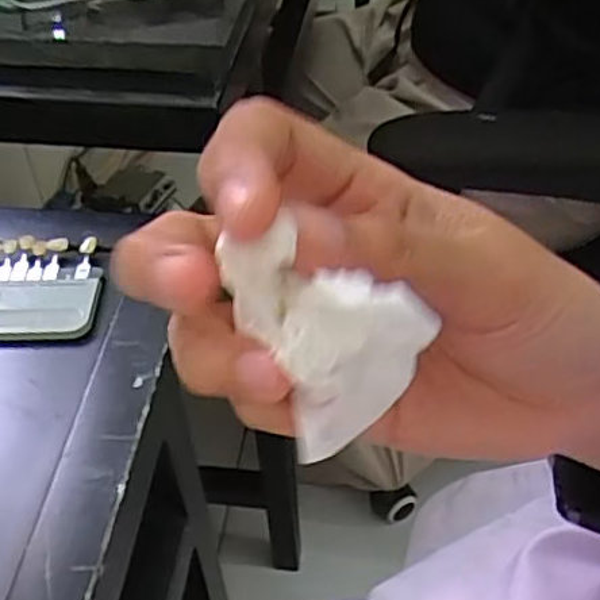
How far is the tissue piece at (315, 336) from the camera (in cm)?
15.7
